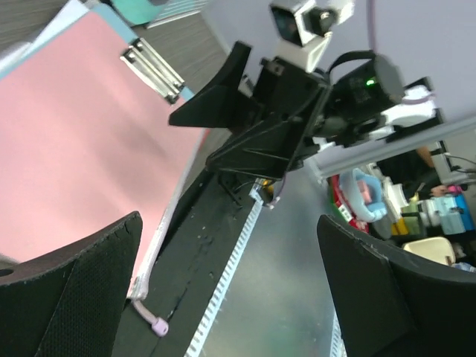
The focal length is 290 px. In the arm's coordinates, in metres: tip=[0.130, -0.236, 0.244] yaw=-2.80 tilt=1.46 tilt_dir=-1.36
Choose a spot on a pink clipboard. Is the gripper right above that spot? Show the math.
Pink clipboard: pixel (93, 154)
Where the gripper would land: (61, 276)
Offset right in the picture ≈ -0.005 m (measured in the arm's xy plane; from this camera angle, the point appears right of the landing spot)
Offset up in the picture ≈ 0.135 m
Picture right, in the arm's axes = (cos(yaw), sin(yaw)) = (cos(-2.80), sin(-2.80)) = (-0.942, -0.335)
Picture up, in the arm's axes = (-sin(yaw), cos(yaw)) = (0.335, -0.942)
Move = offset right × picture right + offset up × picture up = -0.005 × (-0.942, -0.335) + 0.135 × (0.335, -0.942) = (0.050, -0.125) m
Goal = tip + move = (0.130, -0.236) + (0.050, -0.125) = (0.180, -0.361) m
Length of the move = √(0.050² + (-0.125)²) = 0.135 m
Lined up (within 0.02 m)? 0.135 ≥ 0.02, so no
